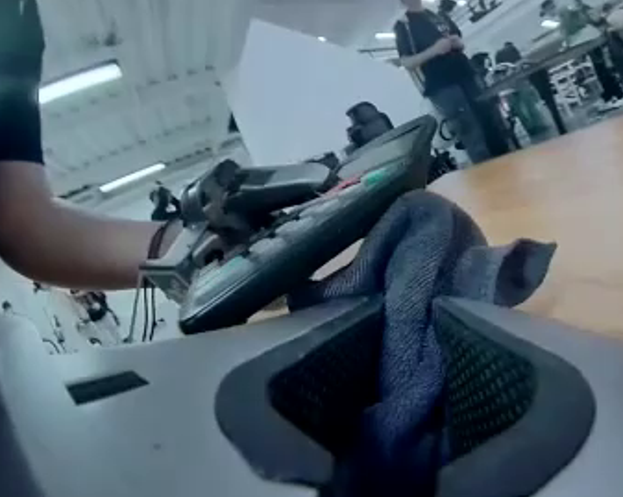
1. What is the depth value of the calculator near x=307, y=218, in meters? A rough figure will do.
About 0.16 meters
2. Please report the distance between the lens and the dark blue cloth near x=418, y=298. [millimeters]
About 104 millimeters
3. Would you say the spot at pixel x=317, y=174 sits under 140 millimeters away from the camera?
No
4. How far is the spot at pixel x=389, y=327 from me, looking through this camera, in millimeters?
About 107 millimeters
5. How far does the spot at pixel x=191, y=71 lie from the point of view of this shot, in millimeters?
About 3131 millimeters
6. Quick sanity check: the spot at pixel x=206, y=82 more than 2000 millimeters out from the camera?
Yes
